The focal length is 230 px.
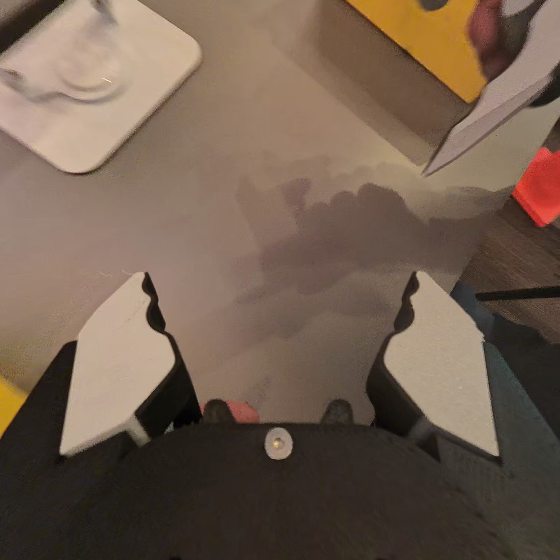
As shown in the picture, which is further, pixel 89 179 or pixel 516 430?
pixel 89 179

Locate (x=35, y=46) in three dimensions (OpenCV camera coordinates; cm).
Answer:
(-28.5, -27.2, 27.4)

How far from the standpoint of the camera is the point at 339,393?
0.807 ft

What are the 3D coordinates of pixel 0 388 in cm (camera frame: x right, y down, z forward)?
(-25.1, 9.8, 21.1)

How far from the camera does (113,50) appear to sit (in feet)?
0.908

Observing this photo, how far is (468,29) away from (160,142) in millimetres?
301

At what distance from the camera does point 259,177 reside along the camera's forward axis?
277 millimetres

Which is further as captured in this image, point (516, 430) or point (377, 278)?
point (377, 278)

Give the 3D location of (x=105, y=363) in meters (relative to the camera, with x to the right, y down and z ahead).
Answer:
(-0.052, 0.025, 0.070)

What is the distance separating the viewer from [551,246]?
110.4 centimetres

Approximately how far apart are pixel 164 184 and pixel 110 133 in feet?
0.279

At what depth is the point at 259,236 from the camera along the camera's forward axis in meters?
0.266

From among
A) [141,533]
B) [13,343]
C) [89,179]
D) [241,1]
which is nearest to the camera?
[141,533]

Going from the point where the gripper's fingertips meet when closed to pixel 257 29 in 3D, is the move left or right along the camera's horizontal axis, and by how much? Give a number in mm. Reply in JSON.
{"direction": "left", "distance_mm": 30}

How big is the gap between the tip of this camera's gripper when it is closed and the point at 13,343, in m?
0.281

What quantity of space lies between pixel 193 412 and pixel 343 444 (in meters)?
0.226

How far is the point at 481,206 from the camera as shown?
0.294 metres

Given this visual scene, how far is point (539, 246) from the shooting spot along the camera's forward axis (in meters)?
1.100

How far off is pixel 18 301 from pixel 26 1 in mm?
369

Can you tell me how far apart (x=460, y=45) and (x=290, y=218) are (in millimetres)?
272

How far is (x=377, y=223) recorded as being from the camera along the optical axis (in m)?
0.280

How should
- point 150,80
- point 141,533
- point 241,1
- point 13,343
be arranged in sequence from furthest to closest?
1. point 241,1
2. point 150,80
3. point 13,343
4. point 141,533

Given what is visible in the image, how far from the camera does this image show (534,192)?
1.073 m

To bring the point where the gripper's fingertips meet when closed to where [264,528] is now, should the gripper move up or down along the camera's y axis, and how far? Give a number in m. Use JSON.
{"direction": "down", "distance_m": 0.051}

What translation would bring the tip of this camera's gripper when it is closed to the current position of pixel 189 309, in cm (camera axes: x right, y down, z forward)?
(-9.6, 4.2, 10.4)

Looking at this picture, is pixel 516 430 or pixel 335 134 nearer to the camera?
pixel 516 430

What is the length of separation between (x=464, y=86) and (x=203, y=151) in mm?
339
